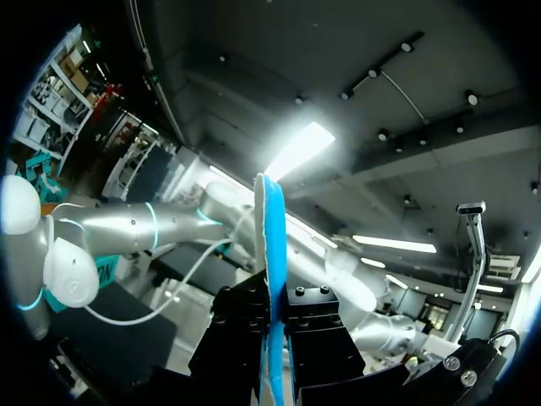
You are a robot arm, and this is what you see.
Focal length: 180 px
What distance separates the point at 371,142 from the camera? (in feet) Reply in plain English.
Close to 7.3ft.
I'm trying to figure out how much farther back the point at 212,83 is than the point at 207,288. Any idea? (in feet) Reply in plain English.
5.0ft.
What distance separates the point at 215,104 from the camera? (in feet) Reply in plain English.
It's roughly 11.3ft from the lens.
